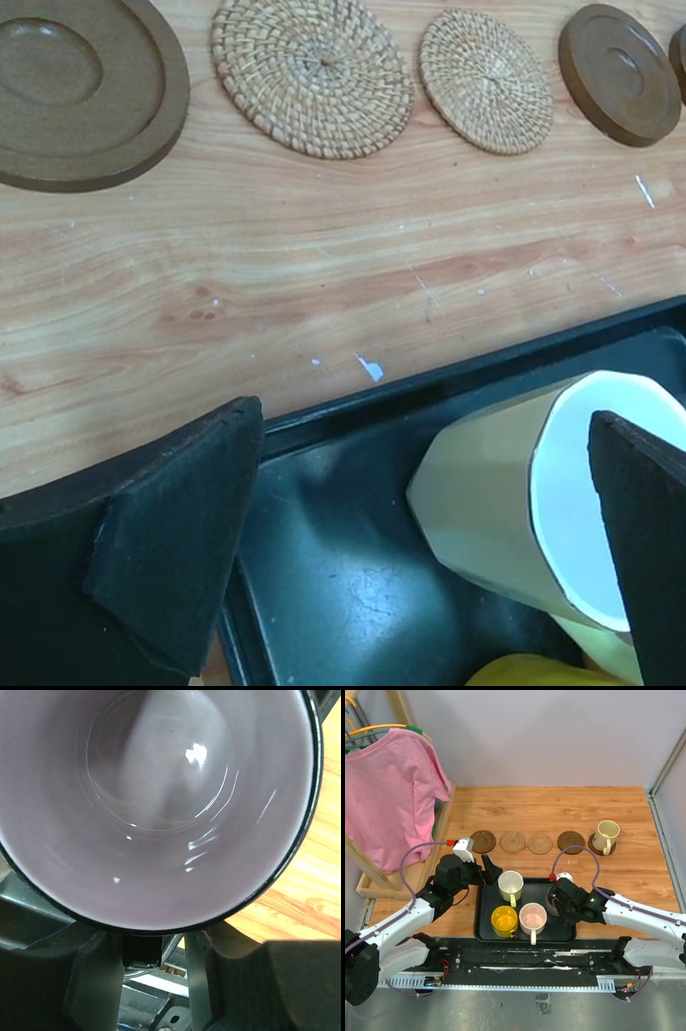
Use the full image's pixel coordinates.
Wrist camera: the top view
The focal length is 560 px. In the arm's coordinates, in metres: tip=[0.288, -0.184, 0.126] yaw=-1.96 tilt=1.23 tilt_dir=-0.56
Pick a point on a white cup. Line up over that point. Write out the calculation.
White cup: pixel (518, 500)
Going straight down, the gripper lands at: (313, 460)
Gap right in the image ≈ 0.038 m
Gap up in the image ≈ -0.019 m
Image right, in the arm's axes = (cos(yaw), sin(yaw)) = (cos(-1.96), sin(-1.96)) = (-0.379, -0.925)
Image up, in the arm's axes = (-sin(yaw), cos(yaw)) = (0.925, -0.379)
Move = gap right * image right + gap up * image up = 0.038 * (-0.379, -0.925) + (-0.019) * (0.925, -0.379) = (-0.032, -0.028) m
Target = tip + move = (0.288, -0.184) + (-0.032, -0.028) = (0.256, -0.212) m
Distance to move = sqrt((-0.032)^2 + (-0.028)^2) = 0.043 m
Already lined up (within 0.02 m)? 0.043 >= 0.02, so no
